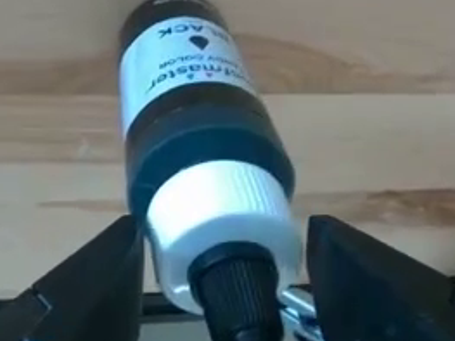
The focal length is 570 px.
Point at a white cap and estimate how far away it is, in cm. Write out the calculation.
Pixel: (218, 205)
Opposite edges: (153, 251), (289, 212)
Apparent size = sqrt((289 - 153)**2 + (251 - 212)**2) = 141 px
Real size ~ 2.4 cm
Depth = focal length * real size / apparent size = 570 * 2.4 / 141 = 9.7 cm
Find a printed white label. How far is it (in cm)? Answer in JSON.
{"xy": [184, 54], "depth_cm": 12.9}
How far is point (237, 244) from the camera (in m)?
0.093
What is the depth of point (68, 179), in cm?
20.1
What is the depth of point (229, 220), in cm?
9.2
